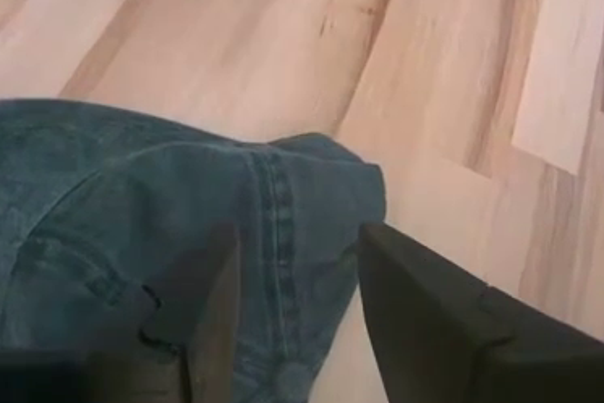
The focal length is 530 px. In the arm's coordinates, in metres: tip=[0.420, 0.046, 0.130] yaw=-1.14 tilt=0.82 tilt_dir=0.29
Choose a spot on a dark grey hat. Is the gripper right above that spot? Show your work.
Dark grey hat: pixel (29, 203)
Going straight down, the gripper lands at: (232, 329)
Error right in the picture ≈ -0.085 m
Error up in the picture ≈ 0.041 m
Picture right, in the arm's axes = (cos(yaw), sin(yaw)) = (cos(-1.14), sin(-1.14)) = (0.418, -0.909)
Picture up, in the arm's axes = (-sin(yaw), cos(yaw)) = (0.909, 0.418)
Move = error right × picture right + error up × picture up = -0.085 × (0.418, -0.909) + 0.041 × (0.909, 0.418) = (0.002, 0.094) m
New position = tip + move = (0.420, 0.046) + (0.002, 0.094) = (0.422, 0.140) m
Distance to move = √(0.002² + 0.094²) = 0.094 m
Lined up (within 0.02 m)? 0.094 ≥ 0.02, so no
